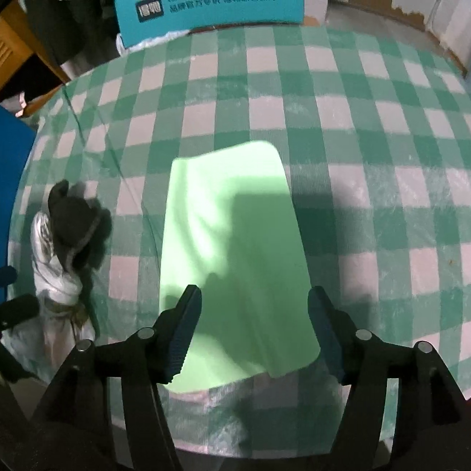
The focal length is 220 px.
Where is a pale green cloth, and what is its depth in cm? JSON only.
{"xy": [231, 229], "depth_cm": 15.7}
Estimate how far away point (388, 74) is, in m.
0.158
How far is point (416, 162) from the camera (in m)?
0.150
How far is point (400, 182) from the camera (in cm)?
15.0
